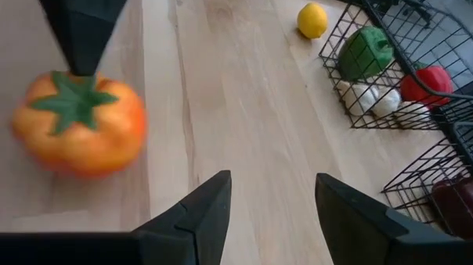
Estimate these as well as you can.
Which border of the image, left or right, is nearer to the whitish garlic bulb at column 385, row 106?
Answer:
right
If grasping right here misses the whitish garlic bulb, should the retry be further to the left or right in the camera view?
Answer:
right
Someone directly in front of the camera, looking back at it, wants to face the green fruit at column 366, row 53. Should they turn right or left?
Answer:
left
